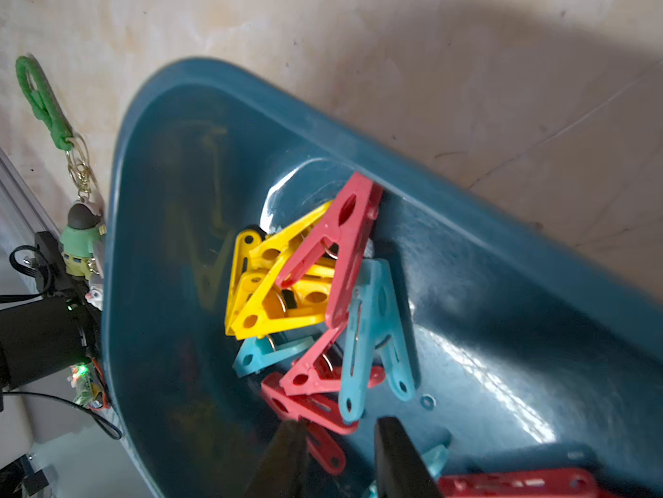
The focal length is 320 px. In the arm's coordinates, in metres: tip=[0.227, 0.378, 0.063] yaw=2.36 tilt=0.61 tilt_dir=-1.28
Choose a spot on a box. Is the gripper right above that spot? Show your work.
Box: pixel (494, 326)
Spot straight below the gripper: (393, 377)
Error right in the image ~ 0.034 m
Error up in the image ~ 0.027 m
Image right, in the arm's axes = (cos(yaw), sin(yaw)) = (cos(2.36), sin(2.36)) = (-0.710, 0.704)
Image up, in the arm's axes = (-sin(yaw), cos(yaw)) = (-0.704, -0.710)
Move = error right * image right + error up * image up = 0.034 * (-0.710, 0.704) + 0.027 * (-0.704, -0.710) = (-0.043, 0.005) m
Target = tip + move = (0.227, 0.378) + (-0.043, 0.005) = (0.184, 0.383) m
Distance to move = sqrt((-0.043)**2 + 0.005**2) = 0.043 m
Lined up (within 0.02 m)? 0.043 >= 0.02, so no
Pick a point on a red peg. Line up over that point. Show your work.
Red peg: pixel (324, 448)
Spot straight below the gripper: (393, 377)
Error right in the image ~ -0.034 m
Error up in the image ~ -0.045 m
Image right, in the arm's axes = (cos(yaw), sin(yaw)) = (cos(2.36), sin(2.36)) = (-0.710, 0.704)
Image up, in the arm's axes = (-sin(yaw), cos(yaw)) = (-0.704, -0.710)
Move = error right * image right + error up * image up = -0.034 * (-0.710, 0.704) + (-0.045) * (-0.704, -0.710) = (0.056, 0.008) m
Target = tip + move = (0.227, 0.378) + (0.056, 0.008) = (0.283, 0.386) m
Distance to move = sqrt(0.056**2 + 0.008**2) = 0.057 m
Already lined up (within 0.02 m)? 0.057 >= 0.02, so no
